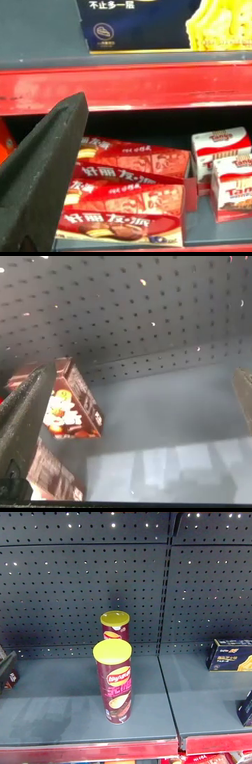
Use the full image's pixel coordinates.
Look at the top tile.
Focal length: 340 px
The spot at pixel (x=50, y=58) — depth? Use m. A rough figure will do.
Close to 0.32 meters.
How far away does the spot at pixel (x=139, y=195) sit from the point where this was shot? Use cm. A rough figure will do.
53 centimeters.
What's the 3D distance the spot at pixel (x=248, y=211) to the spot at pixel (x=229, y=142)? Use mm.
The distance is about 122 millimeters.
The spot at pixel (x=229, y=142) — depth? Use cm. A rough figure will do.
Roughly 57 centimeters from the viewpoint.
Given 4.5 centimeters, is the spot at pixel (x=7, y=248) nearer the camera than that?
nope
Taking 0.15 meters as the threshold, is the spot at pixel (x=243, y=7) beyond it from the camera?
yep
